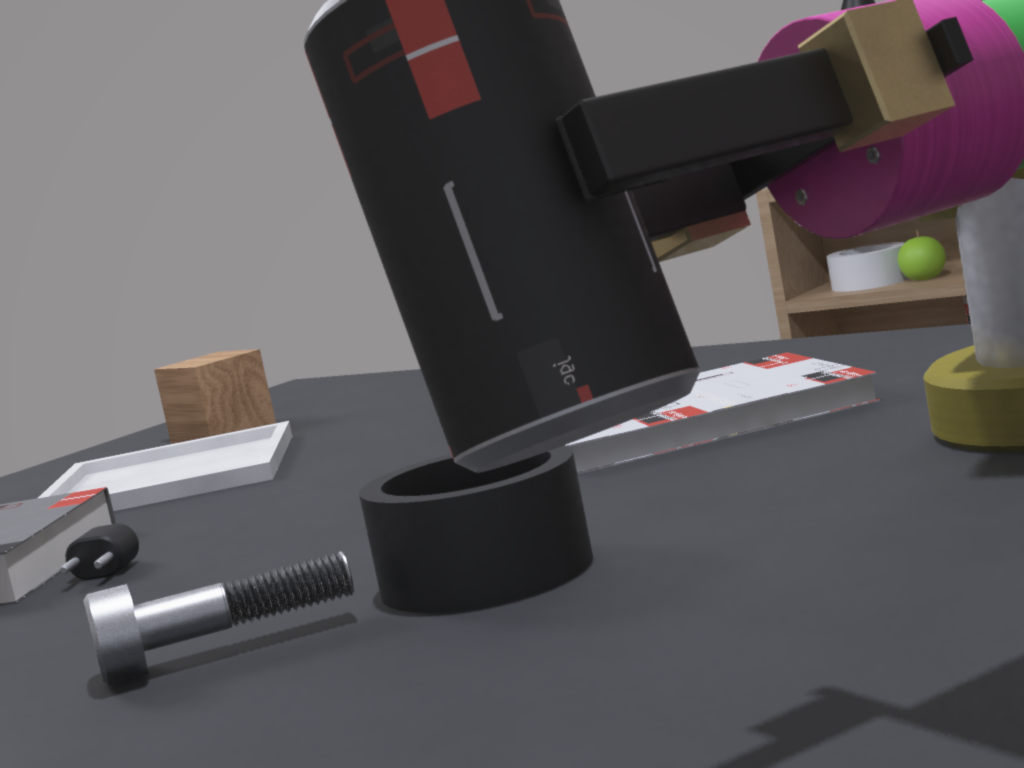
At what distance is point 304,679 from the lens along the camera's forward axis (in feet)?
2.090

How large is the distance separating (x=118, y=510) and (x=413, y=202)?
714 millimetres

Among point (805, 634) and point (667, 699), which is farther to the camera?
point (805, 634)

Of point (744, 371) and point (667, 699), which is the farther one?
point (744, 371)

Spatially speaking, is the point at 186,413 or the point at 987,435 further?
the point at 186,413

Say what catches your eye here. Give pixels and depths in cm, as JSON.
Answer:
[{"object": "tray", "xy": [181, 465], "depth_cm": 117.3}]

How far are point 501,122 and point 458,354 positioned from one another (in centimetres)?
5.6

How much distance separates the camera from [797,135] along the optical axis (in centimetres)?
41.6

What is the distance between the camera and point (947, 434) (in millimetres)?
798

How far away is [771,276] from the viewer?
2.324m

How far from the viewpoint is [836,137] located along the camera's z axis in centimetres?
43.2

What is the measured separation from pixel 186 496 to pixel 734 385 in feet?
1.173

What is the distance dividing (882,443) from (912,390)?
126 millimetres

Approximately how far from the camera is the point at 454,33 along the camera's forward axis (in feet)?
1.302

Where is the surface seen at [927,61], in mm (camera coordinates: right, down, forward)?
(106, -83, 426)

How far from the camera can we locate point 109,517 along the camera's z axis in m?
0.995

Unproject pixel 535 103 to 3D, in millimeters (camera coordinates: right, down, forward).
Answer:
(6, -67, 399)

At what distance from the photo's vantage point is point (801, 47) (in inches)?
17.08
